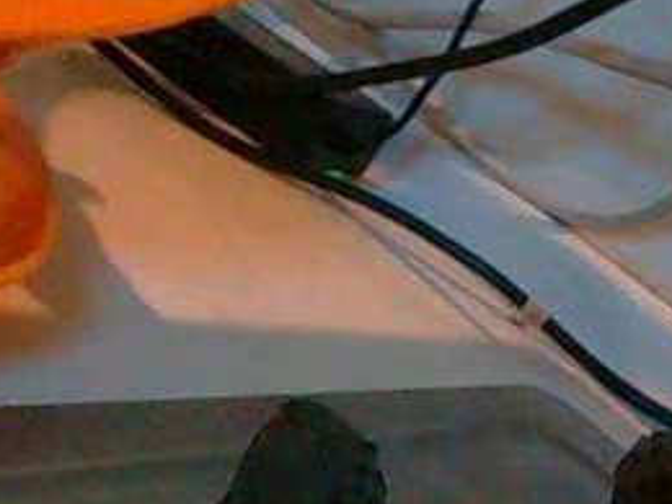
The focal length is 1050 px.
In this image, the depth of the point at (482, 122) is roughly 17 inches.
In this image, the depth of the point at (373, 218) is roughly 16 inches.
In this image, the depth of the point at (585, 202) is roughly 16 inches.
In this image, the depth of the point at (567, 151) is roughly 16 inches.
